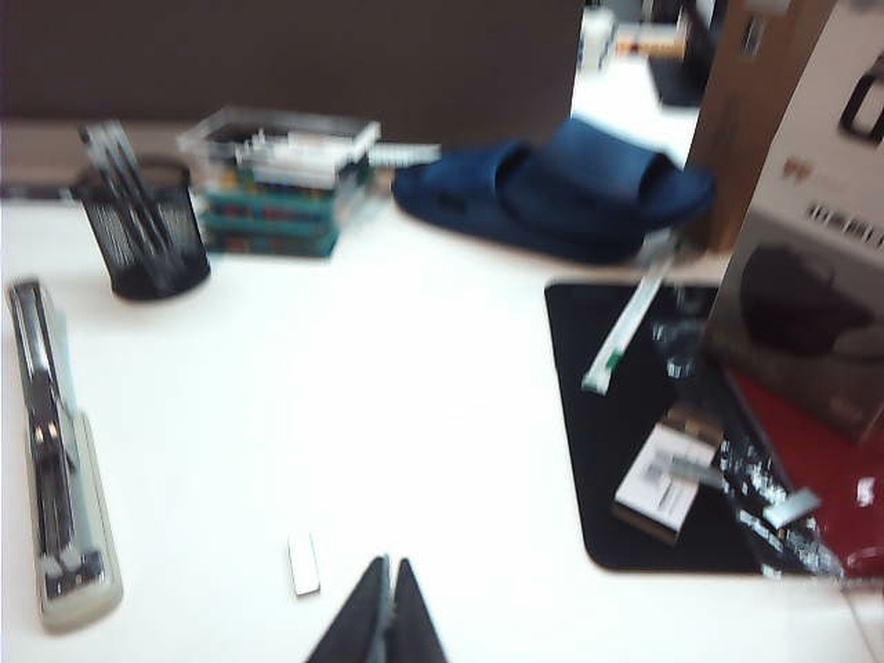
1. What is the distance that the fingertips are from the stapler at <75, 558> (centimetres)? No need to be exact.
32 centimetres
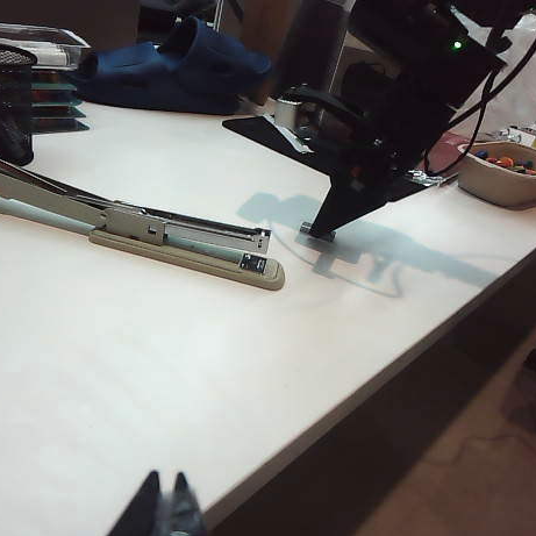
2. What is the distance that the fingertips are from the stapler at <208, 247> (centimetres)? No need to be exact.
34 centimetres
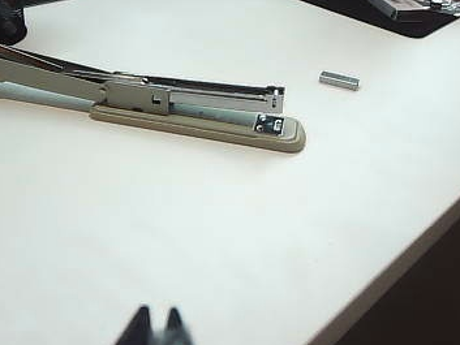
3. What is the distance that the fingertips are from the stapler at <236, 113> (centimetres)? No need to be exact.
35 centimetres
